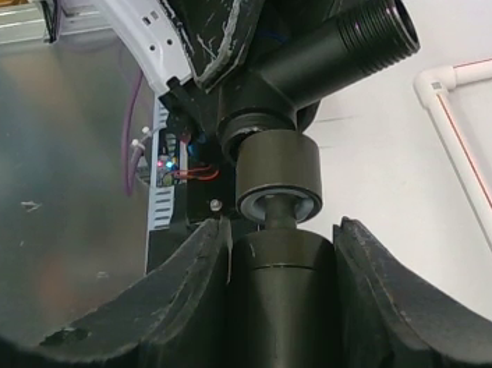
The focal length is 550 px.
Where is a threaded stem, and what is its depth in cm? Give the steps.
Pixel: (377, 29)
Edge pixels: (347, 47), (408, 16)
Span in the image = √((408 − 347)² + (47 − 16)²) = 68 px
Actual span ≈ 1.8 cm
Depth = focal length × actual span / span in the image = 550 × 1.8 / 68 = 14.6 cm
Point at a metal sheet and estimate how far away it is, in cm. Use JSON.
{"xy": [14, 234], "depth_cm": 64.0}
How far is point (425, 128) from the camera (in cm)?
67.7
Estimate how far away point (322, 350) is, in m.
0.116
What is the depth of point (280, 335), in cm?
11.5
